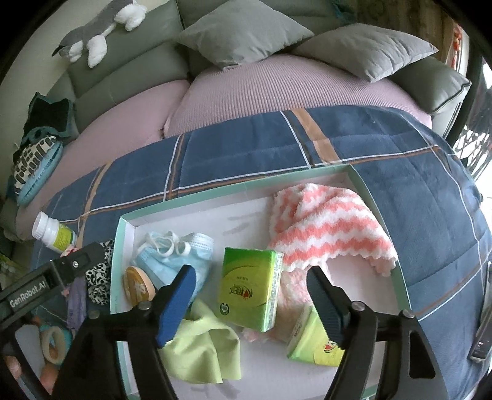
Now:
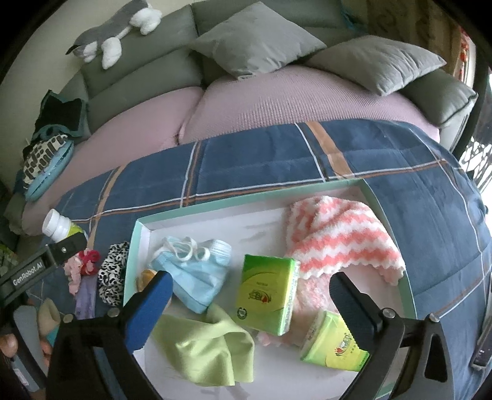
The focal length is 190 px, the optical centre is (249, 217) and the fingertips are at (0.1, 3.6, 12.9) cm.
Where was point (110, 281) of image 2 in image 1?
[97, 281]
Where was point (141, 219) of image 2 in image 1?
[125, 216]
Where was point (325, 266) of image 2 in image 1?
[311, 257]
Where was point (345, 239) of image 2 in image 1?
[331, 228]
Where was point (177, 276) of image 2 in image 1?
[160, 272]
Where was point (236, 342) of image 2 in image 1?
[221, 338]
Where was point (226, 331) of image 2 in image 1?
[209, 327]
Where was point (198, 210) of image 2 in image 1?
[180, 204]
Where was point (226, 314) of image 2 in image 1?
[210, 310]
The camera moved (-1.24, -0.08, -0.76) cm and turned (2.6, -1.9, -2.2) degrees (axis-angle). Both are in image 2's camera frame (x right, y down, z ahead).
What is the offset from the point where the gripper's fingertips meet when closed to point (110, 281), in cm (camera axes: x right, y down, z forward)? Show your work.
Same point in image 1: (97, 281)
Lens distortion: too large to triangulate
Estimated depth ≈ 17.8 cm
Right of the camera ≈ -17.2 cm
Down from the camera ≈ 8.0 cm
From the fingertips = (right, down, depth) − fingertips = (-17.2, 8.0, 17.8) − (0.1, 3.6, 12.9) = (-17.3, 4.4, 4.9) cm
Between the fingers? no
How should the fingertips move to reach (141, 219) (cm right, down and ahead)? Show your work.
Same point in image 1: (125, 216)
Lens distortion: too large to triangulate
Estimated depth ≈ 21.9 cm
Right of the camera ≈ -14.1 cm
Down from the camera ≈ 0.3 cm
From the fingertips = (right, down, depth) − fingertips = (-14.1, 0.3, 21.9) − (0.1, 3.6, 12.9) = (-14.2, -3.3, 9.0) cm
Between the fingers? no
